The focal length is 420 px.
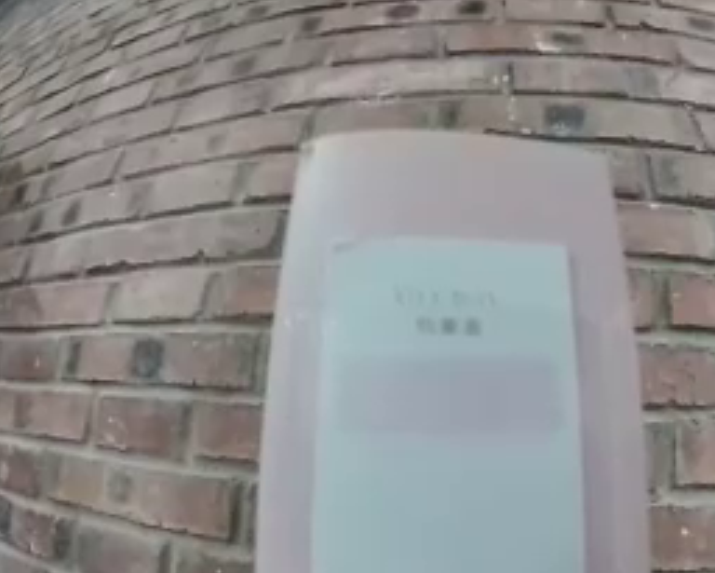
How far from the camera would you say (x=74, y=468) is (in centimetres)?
36.2

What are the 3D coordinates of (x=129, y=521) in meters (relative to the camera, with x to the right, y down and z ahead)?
(-0.208, 0.190, 0.322)

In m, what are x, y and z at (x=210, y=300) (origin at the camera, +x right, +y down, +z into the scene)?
(-0.129, 0.010, 0.379)

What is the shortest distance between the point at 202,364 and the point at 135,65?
20.12 inches

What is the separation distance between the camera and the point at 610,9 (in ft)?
1.333

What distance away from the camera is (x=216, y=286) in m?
0.383

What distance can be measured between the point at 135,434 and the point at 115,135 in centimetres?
39.2

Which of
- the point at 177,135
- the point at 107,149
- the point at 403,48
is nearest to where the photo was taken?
the point at 403,48

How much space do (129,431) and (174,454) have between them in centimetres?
5.7

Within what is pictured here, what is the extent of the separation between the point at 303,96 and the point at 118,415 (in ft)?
1.180

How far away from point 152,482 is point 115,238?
0.261 meters

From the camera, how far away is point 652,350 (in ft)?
0.823

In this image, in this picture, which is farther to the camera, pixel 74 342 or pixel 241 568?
pixel 74 342

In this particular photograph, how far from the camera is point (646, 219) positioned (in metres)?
0.293

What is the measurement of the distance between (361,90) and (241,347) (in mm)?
279

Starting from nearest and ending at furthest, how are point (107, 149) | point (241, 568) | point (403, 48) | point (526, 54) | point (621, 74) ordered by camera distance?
1. point (241, 568)
2. point (621, 74)
3. point (526, 54)
4. point (403, 48)
5. point (107, 149)

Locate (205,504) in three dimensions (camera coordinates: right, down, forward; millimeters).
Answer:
(-127, 165, 306)

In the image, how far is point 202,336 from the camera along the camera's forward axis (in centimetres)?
36.6

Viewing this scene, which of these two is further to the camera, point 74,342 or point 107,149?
point 107,149

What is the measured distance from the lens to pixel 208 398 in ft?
1.123

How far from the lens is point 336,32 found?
493 millimetres

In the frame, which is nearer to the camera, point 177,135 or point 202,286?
point 202,286

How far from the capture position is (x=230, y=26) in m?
0.568
